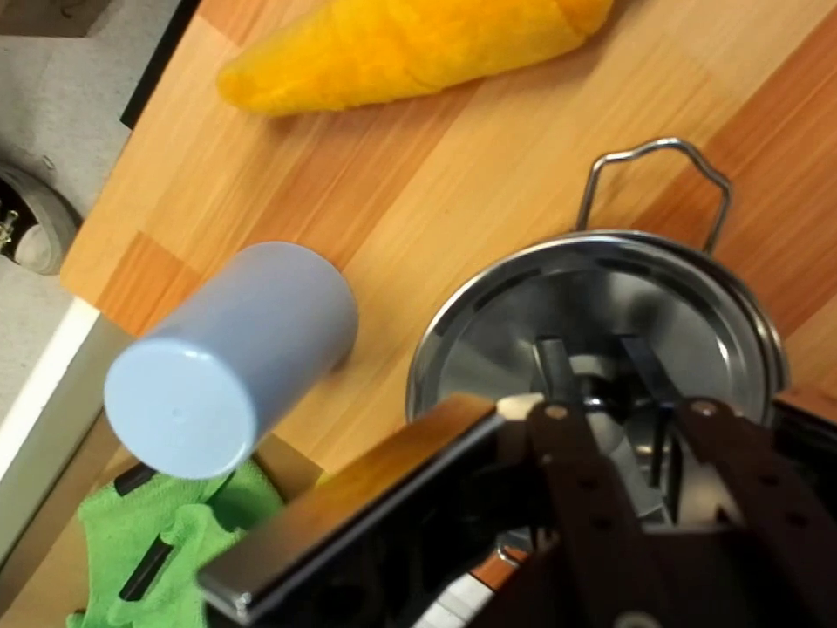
the blue-grey cup located at (207,380) est. width = 1.5 inches
the blue-grey cup located at (207,380) estimated length = 3.0 inches
the yellow carrot toy located at (374,51) depth = 6.0 inches
camera range to the blue-grey cup located at (207,380) = 5.9 inches
